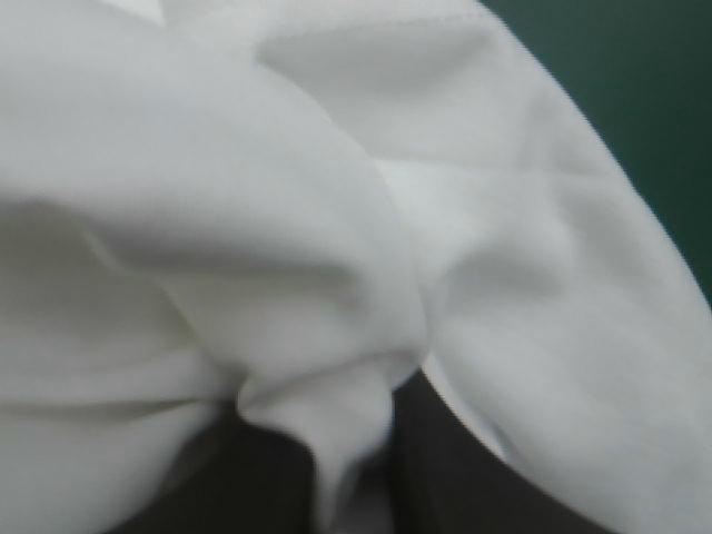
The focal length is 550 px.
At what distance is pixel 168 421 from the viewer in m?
0.099

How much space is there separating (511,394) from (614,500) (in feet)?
0.140

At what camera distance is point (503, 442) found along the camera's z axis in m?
0.135

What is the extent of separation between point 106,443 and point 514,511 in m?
0.069

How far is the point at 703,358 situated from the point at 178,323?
143 mm

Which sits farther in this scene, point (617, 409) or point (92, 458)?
point (617, 409)

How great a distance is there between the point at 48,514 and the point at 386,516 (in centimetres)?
5.6

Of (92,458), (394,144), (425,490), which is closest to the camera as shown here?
(425,490)

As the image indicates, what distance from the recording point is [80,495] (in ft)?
0.305

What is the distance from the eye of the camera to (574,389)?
145mm

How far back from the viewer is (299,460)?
74 mm

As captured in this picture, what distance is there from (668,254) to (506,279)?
5.1 centimetres

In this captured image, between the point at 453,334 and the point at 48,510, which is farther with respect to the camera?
the point at 453,334

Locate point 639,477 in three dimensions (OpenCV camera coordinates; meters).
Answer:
(0.076, 0.063, 0.147)

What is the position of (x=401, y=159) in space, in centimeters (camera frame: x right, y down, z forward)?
(1.2, -1.9, 13.1)

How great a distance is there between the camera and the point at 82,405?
0.095m

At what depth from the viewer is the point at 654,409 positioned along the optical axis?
15.1cm

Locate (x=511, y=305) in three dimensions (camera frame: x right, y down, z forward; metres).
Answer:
(0.041, 0.017, 0.141)

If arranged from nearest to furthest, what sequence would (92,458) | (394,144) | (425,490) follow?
(425,490) < (92,458) < (394,144)

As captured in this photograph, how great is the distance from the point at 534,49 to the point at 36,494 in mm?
147

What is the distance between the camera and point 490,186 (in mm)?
137

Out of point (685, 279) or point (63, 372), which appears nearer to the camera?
point (63, 372)

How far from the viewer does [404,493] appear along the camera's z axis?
74 millimetres
